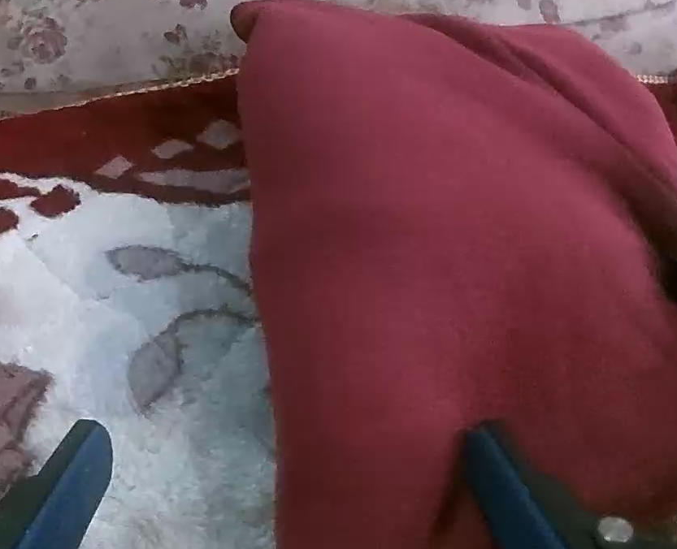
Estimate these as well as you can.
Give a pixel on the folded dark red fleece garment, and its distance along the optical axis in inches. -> (477,262), 5.1 inches
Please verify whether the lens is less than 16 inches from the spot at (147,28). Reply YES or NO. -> YES.
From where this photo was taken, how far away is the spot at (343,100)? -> It's about 6.2 inches away.
